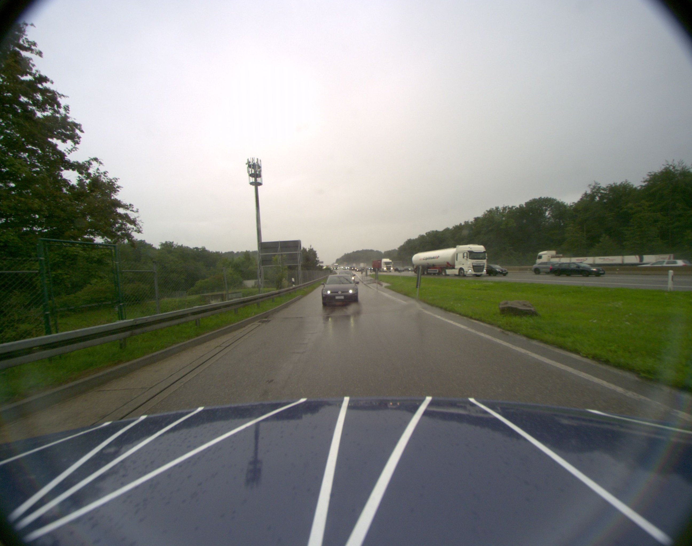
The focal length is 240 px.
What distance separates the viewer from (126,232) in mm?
7075

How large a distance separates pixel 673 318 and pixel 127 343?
13.2 metres

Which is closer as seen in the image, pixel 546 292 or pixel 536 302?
pixel 536 302

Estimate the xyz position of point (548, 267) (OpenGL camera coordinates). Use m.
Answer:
(22.93, 0.96, -27.68)

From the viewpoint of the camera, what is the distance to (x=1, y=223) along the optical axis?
584cm

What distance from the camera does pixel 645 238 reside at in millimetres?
56846

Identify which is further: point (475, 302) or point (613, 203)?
point (613, 203)

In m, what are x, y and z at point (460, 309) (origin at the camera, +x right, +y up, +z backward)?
(4.19, -1.26, -8.97)

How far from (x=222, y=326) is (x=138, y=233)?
4453 millimetres

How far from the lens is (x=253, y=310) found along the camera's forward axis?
33.8 ft

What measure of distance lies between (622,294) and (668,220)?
92643 mm

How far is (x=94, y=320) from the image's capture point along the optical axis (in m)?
37.2

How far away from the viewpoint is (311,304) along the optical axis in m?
12.9

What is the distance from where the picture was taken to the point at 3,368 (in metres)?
2.84

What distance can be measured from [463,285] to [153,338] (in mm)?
20851

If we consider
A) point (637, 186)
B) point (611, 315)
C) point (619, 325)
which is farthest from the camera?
point (637, 186)

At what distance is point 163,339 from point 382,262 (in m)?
69.9

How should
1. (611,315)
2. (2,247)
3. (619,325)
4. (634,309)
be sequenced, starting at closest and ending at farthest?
1. (2,247)
2. (619,325)
3. (611,315)
4. (634,309)

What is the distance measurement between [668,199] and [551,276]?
76.1 metres

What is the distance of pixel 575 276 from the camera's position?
82.1 ft

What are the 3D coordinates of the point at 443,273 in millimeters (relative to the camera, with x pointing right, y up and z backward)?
(13281, 328, -33692)

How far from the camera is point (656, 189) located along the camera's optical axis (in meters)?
65.9

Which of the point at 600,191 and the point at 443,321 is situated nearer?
the point at 443,321
